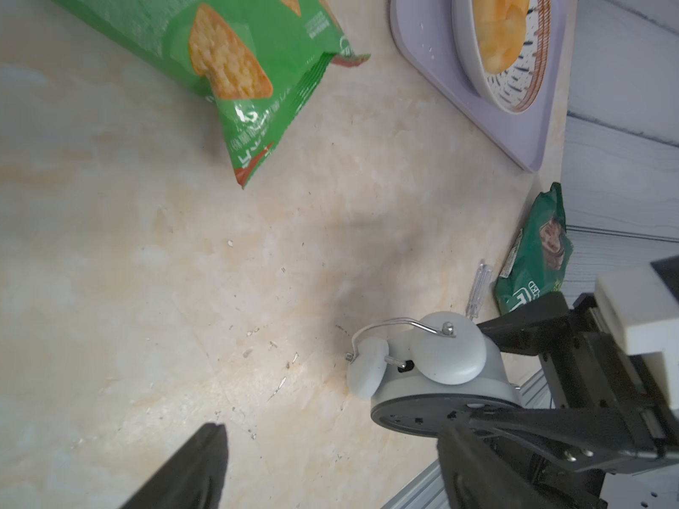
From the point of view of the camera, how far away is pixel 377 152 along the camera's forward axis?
0.903ft

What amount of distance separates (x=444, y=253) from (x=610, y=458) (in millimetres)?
229

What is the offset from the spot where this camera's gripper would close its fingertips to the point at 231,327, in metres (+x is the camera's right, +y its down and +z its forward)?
(-0.072, -0.006, 0.105)

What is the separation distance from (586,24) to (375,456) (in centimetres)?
78.2

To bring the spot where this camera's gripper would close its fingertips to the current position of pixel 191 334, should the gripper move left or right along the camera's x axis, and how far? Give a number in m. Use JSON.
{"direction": "left", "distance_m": 0.092}

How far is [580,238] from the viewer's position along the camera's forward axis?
618 millimetres

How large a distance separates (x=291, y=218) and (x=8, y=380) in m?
0.176

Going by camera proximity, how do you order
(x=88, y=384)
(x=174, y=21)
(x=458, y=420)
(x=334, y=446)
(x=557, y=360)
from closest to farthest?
(x=174, y=21) → (x=88, y=384) → (x=458, y=420) → (x=557, y=360) → (x=334, y=446)

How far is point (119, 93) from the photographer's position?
14.9cm

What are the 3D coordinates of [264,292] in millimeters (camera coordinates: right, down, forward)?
(-57, 27, 212)

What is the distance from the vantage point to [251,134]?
14.9 centimetres

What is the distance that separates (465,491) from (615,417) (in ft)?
0.485

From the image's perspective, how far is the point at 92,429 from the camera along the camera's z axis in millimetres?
149

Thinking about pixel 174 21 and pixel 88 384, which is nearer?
pixel 174 21

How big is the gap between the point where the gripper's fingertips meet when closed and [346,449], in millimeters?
224

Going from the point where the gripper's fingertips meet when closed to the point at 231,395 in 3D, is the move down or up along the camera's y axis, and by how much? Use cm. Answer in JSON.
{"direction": "down", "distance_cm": 4.2}

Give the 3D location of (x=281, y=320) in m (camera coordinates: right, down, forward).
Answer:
(-0.046, 0.050, 0.223)

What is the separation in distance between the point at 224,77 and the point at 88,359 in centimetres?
15.6

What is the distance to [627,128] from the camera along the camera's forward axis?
55.8 cm

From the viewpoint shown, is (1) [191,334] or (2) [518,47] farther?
(2) [518,47]

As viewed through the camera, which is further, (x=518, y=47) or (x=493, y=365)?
(x=518, y=47)

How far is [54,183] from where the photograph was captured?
13.5cm

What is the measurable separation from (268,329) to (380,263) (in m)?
0.128

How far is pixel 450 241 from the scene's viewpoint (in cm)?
36.7

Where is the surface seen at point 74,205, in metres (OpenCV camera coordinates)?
(-0.136, -0.023, 0.140)

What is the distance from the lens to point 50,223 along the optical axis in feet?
0.441

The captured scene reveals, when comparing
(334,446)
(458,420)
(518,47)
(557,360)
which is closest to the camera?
(458,420)
